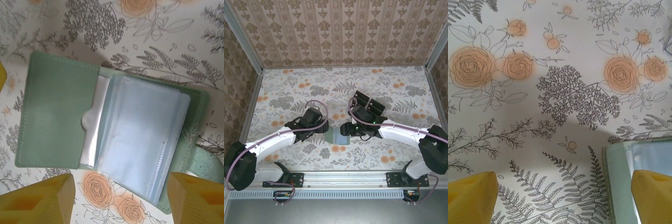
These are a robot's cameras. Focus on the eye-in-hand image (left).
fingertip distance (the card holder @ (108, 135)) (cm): 8.9
